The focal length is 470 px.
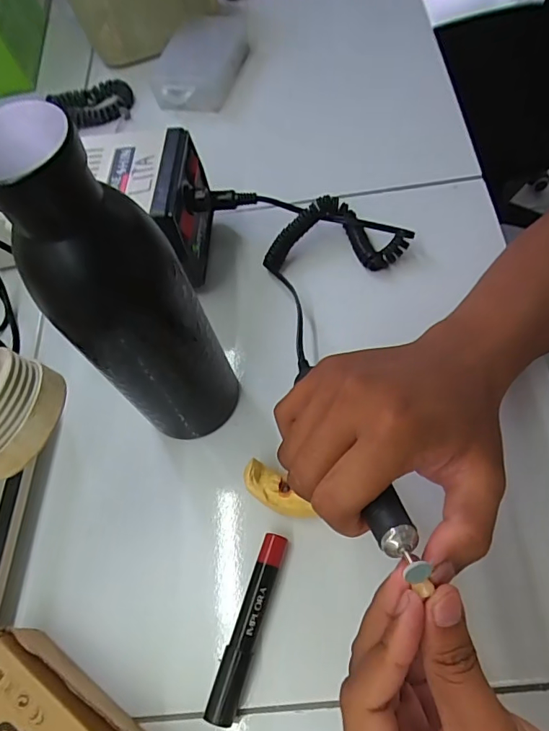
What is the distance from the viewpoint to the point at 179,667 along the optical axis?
279 mm

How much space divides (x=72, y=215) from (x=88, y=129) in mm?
428

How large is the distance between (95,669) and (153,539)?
0.085 metres

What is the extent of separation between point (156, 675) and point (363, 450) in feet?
0.680

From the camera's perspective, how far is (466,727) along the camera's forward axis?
152 millimetres

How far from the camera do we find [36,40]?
674mm

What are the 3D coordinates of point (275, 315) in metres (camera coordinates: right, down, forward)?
(0.003, -0.043, 0.437)

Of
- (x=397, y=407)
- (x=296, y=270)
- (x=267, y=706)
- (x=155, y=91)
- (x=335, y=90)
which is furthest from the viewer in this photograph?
(x=335, y=90)

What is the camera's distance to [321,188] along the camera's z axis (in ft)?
4.474

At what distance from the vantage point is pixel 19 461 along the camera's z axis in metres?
0.234

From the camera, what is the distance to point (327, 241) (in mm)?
431

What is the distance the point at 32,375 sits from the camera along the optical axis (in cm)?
24.4

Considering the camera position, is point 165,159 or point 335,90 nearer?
point 165,159

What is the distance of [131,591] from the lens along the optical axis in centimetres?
31.0

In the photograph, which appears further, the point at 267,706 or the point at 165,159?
the point at 165,159

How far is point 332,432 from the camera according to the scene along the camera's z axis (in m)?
0.211

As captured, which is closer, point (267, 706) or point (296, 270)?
point (267, 706)

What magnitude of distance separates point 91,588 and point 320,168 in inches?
47.15

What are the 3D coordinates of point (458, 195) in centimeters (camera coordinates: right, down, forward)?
(17.2, -15.6, 45.2)

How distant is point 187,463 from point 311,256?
8.21 inches

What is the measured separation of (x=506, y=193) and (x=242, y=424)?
1.366 metres

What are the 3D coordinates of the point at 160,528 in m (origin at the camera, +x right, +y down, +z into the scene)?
(-0.080, 0.116, 0.330)

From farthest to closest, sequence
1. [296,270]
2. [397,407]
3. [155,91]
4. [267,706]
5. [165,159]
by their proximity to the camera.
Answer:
1. [155,91]
2. [296,270]
3. [165,159]
4. [267,706]
5. [397,407]
